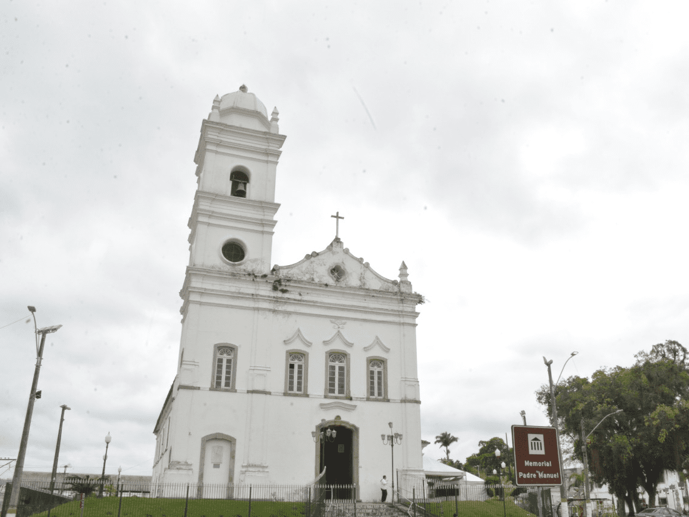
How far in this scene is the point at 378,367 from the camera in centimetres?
2639

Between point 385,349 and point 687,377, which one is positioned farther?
point 687,377

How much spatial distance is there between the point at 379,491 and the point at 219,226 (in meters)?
12.8

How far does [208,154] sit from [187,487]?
1474cm

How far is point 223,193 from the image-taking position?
27286 mm

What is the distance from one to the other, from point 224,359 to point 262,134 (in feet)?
35.0

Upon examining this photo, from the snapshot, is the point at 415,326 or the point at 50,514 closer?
the point at 50,514

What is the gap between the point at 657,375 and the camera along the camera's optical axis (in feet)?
125

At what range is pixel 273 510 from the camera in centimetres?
2048

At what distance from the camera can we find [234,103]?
28.8 metres

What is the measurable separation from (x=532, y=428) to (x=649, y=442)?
34262 mm

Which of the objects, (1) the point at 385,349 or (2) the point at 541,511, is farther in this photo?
(1) the point at 385,349

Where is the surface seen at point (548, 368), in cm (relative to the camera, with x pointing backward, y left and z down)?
(-2307, -772, 415)

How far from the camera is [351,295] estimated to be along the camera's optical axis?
2690 centimetres

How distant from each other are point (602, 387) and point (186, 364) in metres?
27.6

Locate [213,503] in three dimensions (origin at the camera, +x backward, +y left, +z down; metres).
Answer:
(-20.20, 4.30, 8.08)

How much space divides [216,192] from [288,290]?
18.0 feet

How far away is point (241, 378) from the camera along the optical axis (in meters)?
24.3

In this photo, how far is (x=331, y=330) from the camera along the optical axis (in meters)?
26.2

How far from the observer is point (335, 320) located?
2638 centimetres

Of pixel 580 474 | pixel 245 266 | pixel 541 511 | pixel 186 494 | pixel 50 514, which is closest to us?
pixel 541 511

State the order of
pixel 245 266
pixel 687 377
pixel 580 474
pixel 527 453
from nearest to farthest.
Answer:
pixel 527 453
pixel 245 266
pixel 687 377
pixel 580 474

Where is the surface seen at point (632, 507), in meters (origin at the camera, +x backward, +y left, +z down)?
(-40.64, -19.19, 16.55)
